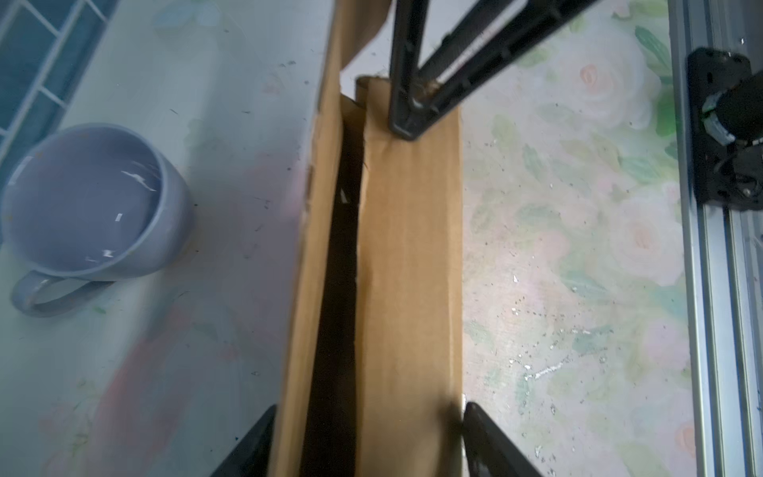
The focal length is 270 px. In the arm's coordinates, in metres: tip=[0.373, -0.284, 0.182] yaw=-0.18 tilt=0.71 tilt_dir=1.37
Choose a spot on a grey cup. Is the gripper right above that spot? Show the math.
Grey cup: pixel (96, 212)
Going straight down, the gripper lands at: (373, 407)
Gap right in the image ~ -0.239 m
Gap up in the image ~ 0.117 m
Image right, in the arm's axes = (cos(yaw), sin(yaw)) = (cos(-0.18), sin(-0.18)) = (0.984, -0.179)
Image up, in the arm's axes = (-sin(yaw), cos(yaw)) = (0.179, 0.984)
Move = gap right * image right + gap up * image up = -0.239 * (0.984, -0.179) + 0.117 * (0.179, 0.984) = (-0.214, 0.158) m
Target = tip + move = (0.373, -0.284) + (-0.214, 0.158) = (0.159, -0.126) m
Distance to move = sqrt((-0.214)**2 + 0.158**2) = 0.266 m
Lined up (within 0.02 m)? 0.266 >= 0.02, so no
